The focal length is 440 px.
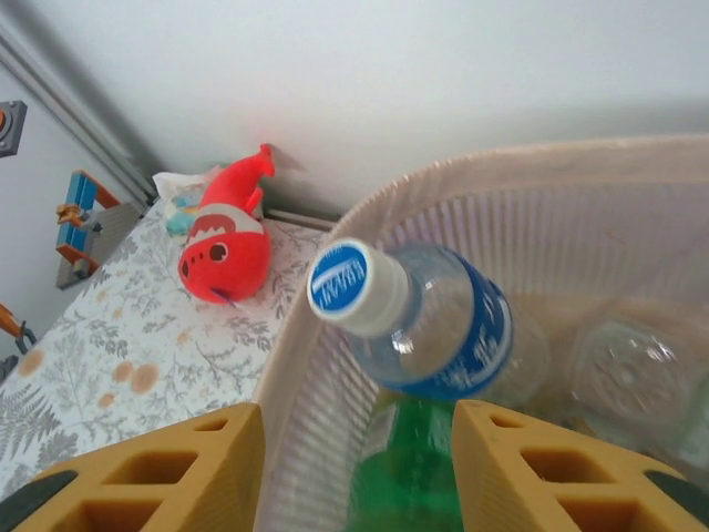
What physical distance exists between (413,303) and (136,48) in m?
0.582

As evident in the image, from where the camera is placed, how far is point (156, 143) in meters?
0.776

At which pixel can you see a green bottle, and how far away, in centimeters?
(404, 477), 18.4 centimeters

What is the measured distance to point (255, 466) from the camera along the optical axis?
0.291 feet

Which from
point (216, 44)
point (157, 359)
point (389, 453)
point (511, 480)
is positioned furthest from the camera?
point (157, 359)

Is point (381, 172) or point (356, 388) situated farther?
point (381, 172)

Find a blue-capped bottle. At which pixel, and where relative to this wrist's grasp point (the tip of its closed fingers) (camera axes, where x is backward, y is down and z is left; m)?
[421, 321], offset (-0.066, -0.013, -0.023)

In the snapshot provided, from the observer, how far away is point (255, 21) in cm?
42.4

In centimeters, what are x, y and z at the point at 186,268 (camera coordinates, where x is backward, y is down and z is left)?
(-53.3, 0.4, 20.7)

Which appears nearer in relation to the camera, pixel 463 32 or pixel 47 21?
pixel 463 32

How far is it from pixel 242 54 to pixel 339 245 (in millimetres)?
409

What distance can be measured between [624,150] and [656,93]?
0.184 meters

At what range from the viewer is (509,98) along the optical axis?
36.4 centimetres

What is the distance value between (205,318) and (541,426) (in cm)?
55.7

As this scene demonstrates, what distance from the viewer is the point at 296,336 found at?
0.547 feet

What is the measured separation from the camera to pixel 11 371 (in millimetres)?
632

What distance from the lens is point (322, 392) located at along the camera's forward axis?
179 mm

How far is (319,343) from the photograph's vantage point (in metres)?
0.176

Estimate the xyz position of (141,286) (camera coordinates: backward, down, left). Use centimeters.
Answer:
(-65.6, 3.2, 32.4)
